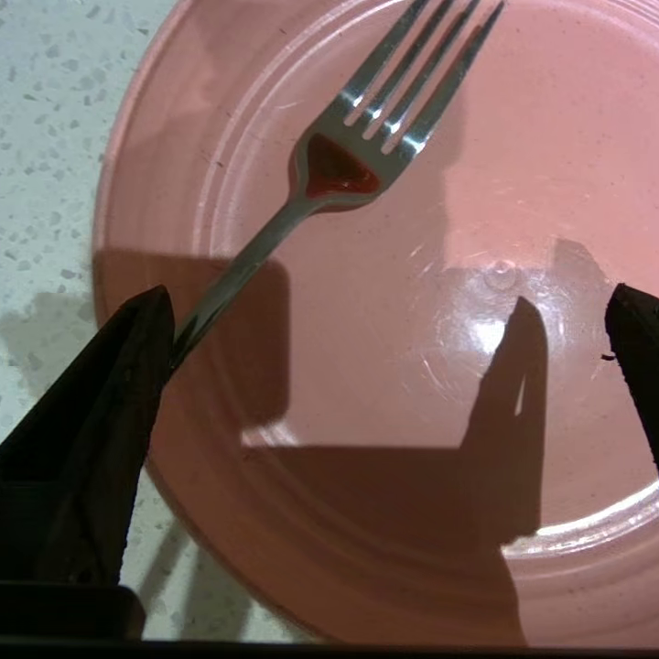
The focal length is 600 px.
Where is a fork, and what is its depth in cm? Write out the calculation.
Location: (356, 147)
Edges: (294, 149), (362, 205)
Span in pixels = sqrt((362 - 294)^2 + (205 - 149)^2) = 88 px
Actual span: about 2.3 cm
Depth = focal length * actual span / span in pixels = 600 * 2.3 / 88 = 15.7 cm
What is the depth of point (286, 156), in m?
0.156
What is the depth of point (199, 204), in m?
0.151
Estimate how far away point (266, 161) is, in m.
0.155
